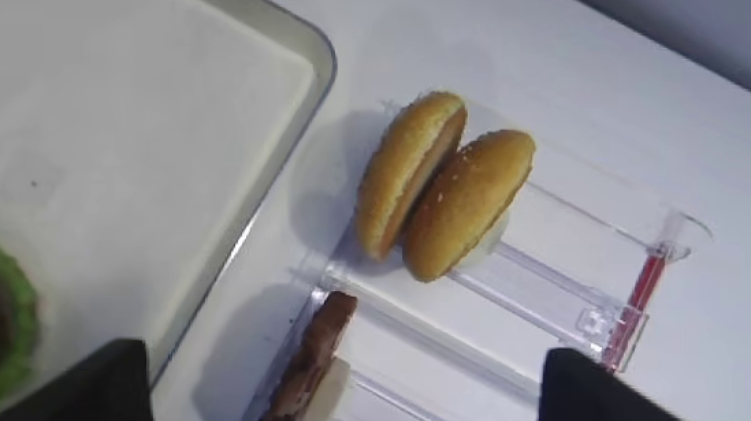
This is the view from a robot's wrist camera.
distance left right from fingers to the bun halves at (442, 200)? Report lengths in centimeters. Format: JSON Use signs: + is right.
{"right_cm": 4.4}

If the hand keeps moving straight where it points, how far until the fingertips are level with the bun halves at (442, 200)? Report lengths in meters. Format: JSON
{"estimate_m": 0.200}

